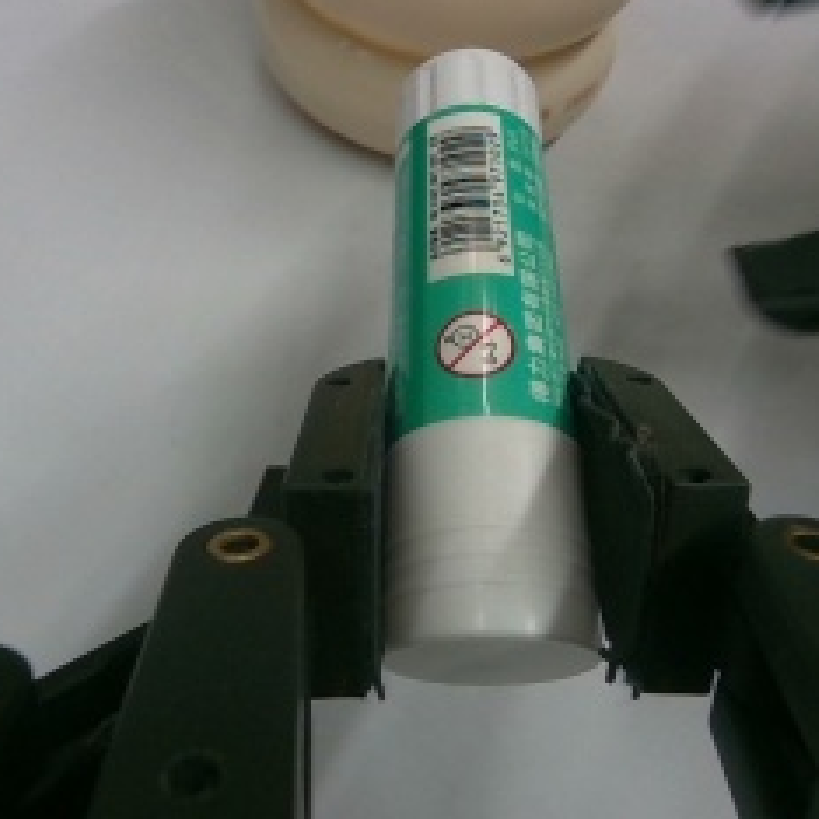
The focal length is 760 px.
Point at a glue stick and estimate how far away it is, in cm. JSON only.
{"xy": [488, 596], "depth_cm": 7.1}
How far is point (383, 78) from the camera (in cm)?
18.7
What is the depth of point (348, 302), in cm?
18.8
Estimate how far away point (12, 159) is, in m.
0.20
